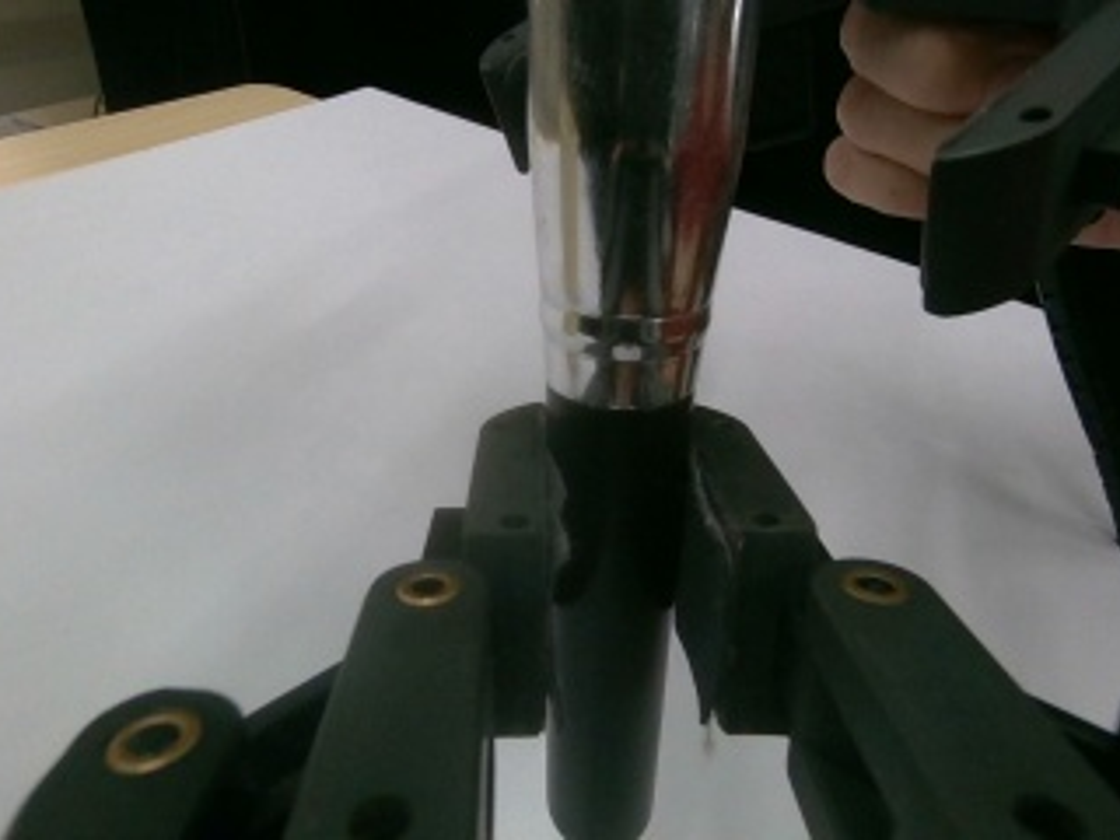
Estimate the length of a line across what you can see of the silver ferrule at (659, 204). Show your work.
Actual size ≈ 1.7 cm
Opposite edges: (537, 204), (729, 204)
Apparent size = 729 − 537 = 192 px
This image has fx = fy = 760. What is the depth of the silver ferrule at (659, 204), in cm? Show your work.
Depth = focal length × actual size ÷ apparent size = 760 × 1.7 ÷ 192 = 6.7 cm
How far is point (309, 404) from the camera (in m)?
0.270
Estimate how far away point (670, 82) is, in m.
0.061
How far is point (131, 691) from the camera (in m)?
0.178
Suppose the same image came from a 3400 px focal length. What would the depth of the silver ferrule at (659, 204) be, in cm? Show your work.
Depth = focal length × actual size ÷ apparent size = 3400 × 1.7 ÷ 192 = 30.1 cm
